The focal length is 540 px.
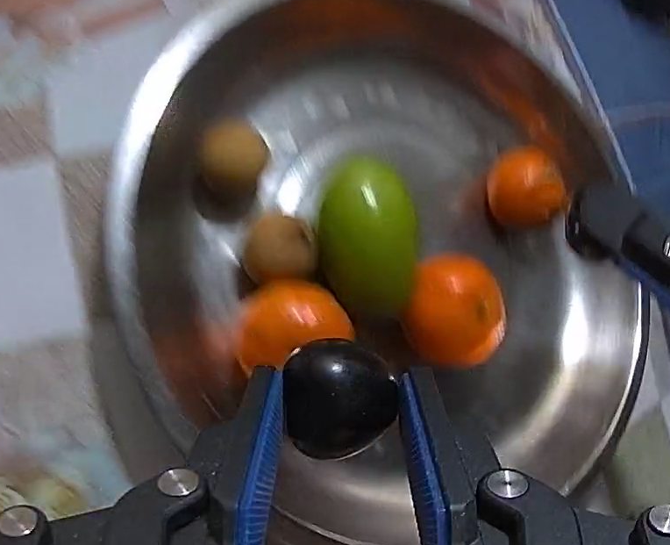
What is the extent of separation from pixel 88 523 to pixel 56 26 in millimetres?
186

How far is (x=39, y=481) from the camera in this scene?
5.78 inches

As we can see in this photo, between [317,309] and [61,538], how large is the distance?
10.8 centimetres

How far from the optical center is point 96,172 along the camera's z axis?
0.17 meters

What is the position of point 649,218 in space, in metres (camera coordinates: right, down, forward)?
(0.091, -0.015, 0.137)

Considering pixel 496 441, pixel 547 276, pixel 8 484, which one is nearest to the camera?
pixel 8 484

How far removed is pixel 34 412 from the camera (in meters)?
0.15

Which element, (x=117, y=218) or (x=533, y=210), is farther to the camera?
(x=533, y=210)

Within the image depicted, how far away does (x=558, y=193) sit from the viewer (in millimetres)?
220

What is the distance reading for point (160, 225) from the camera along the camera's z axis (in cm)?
16.7

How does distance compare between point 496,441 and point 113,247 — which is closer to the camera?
point 113,247

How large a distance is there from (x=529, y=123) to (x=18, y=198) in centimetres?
23.0

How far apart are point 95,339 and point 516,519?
14.1 centimetres

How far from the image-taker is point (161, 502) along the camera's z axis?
73 mm

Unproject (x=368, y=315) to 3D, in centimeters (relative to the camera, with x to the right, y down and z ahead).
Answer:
(1.2, 1.5, 18.7)

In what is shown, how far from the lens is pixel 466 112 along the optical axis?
0.813ft

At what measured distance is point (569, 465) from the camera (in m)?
0.20
